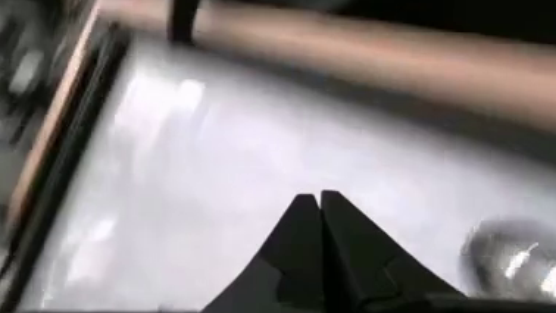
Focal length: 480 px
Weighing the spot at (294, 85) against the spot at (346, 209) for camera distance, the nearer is the spot at (346, 209).
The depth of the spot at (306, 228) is 86 mm.
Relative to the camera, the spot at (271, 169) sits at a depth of 314 mm.
